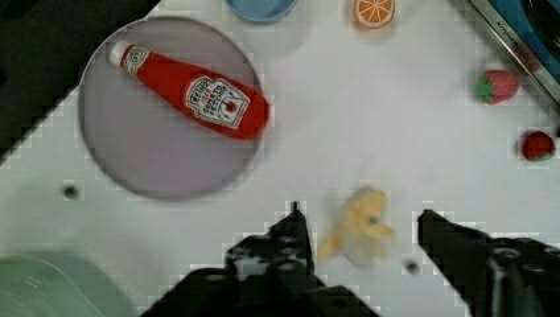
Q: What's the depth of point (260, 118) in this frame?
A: 52.5 cm
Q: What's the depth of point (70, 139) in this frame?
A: 57.4 cm
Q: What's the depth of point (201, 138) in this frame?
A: 57.3 cm
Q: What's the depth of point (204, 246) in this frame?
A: 56.9 cm
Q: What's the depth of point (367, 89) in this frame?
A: 57.5 cm
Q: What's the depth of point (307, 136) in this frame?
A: 57.3 cm
